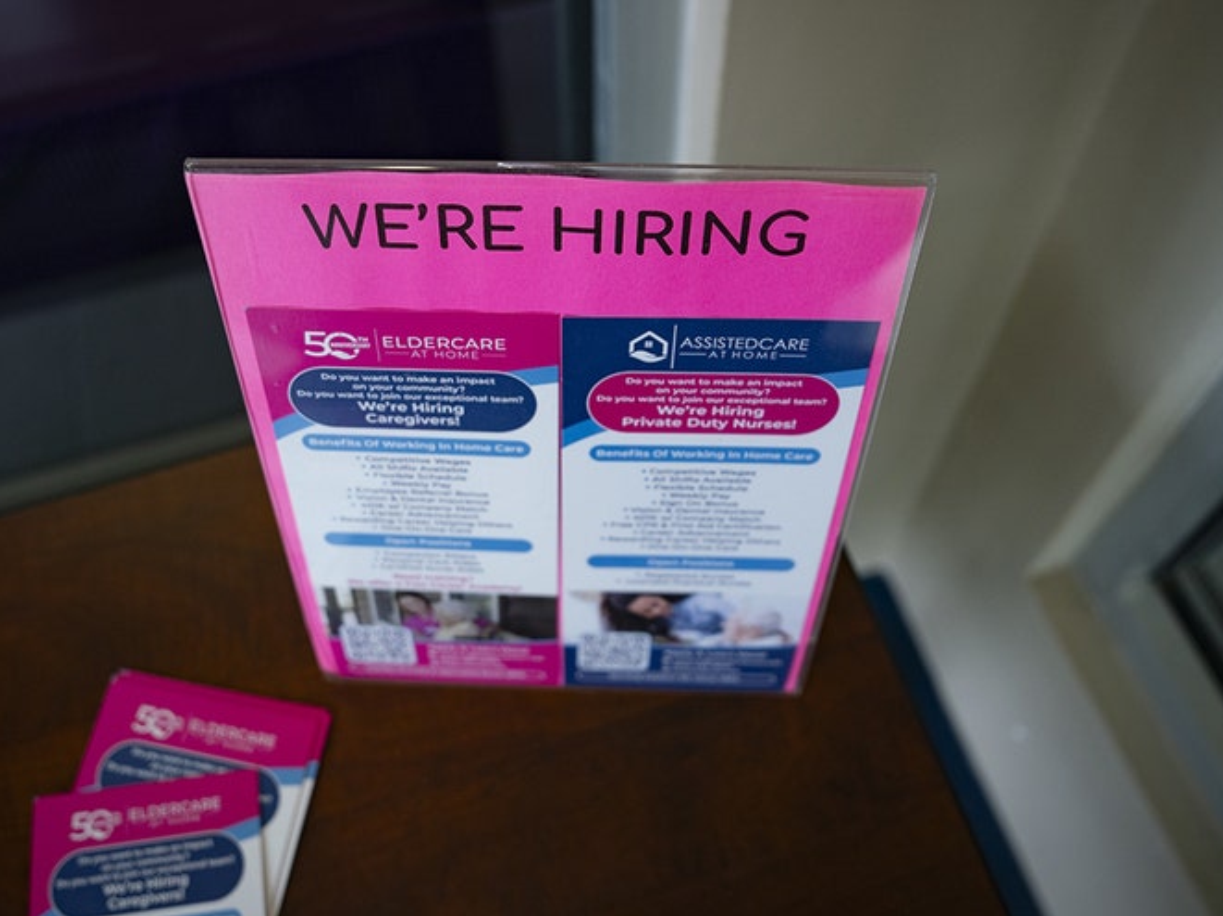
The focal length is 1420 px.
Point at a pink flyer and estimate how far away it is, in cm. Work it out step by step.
Location: (559, 406)
Edge pixels: (243, 383), (864, 428)
Size in pixels = sqrt((864 - 243)^2 + (428 - 383)^2) = 623 px
Physical size ≈ 21.4 cm
Distance from the camera = focal length * physical size / size in pixels = 1420 * 21.4 / 623 = 48.8 cm
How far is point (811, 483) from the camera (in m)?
0.510
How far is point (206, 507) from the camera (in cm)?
67.3
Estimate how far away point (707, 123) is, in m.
0.653
